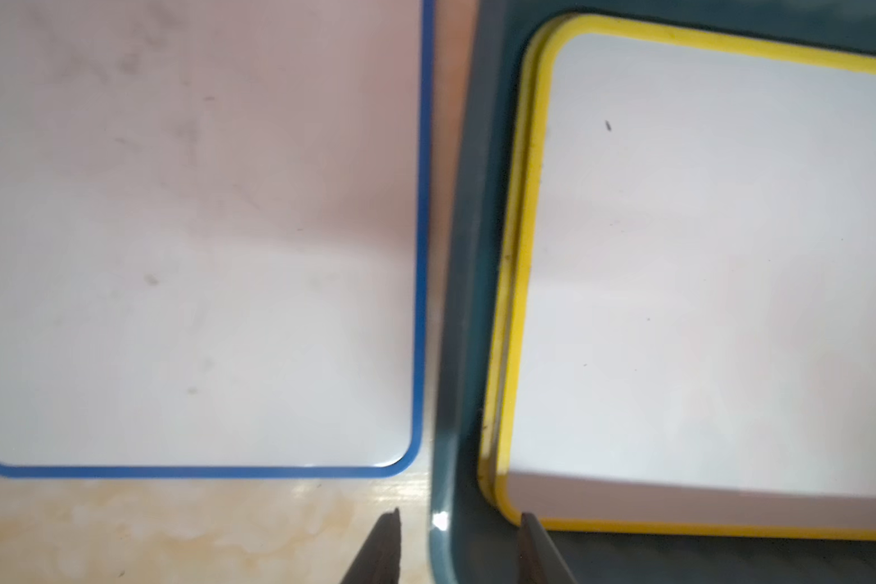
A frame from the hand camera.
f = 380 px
1. in this photo, which way does the yellow strip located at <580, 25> have to slide to end up at the yellow-rimmed whiteboard located at <756, 369>: right or left?
right
2. Compared with the blue-rimmed whiteboard located at <179, 189>, is the yellow-rimmed whiteboard located at <756, 369> down or up in the picture?
down
3. Which horizontal direction does the yellow strip take toward the blue-rimmed whiteboard located at <179, 189> in this image, right or left?
left
